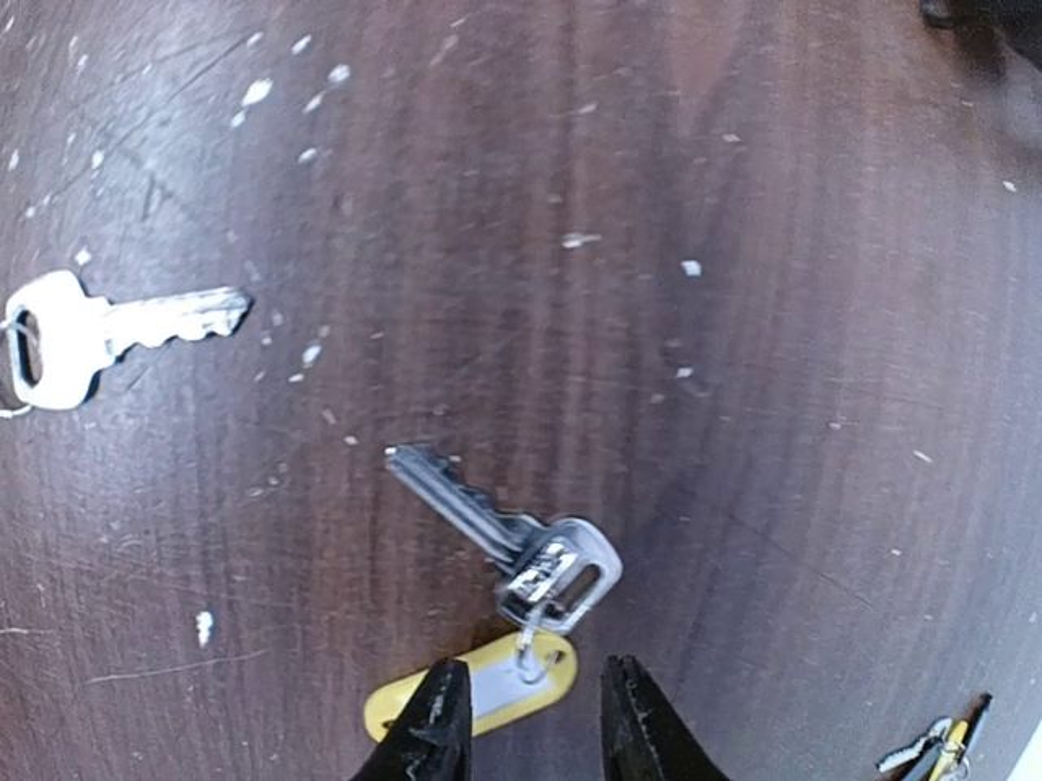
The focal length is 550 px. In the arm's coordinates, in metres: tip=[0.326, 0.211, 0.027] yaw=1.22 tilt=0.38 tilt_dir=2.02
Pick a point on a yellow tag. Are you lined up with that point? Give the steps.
Yellow tag: pixel (508, 692)
Where the gripper would land: (515, 636)
Error right in the image ~ -0.002 m
Error up in the image ~ -0.016 m
Image right, in the arm's axes = (cos(yaw), sin(yaw)) = (cos(1.22), sin(1.22)) = (0.344, 0.939)
Image up, in the arm's axes = (-sin(yaw), cos(yaw)) = (-0.939, 0.344)
Move = error right * image right + error up * image up = -0.002 * (0.344, 0.939) + (-0.016) * (-0.939, 0.344) = (0.014, -0.007) m
Target = tip + move = (0.326, 0.211) + (0.014, -0.007) = (0.340, 0.204) m
Distance to move = sqrt(0.014**2 + (-0.007)**2) = 0.016 m
Lined up (within 0.02 m)? 0.016 < 0.02, so yes
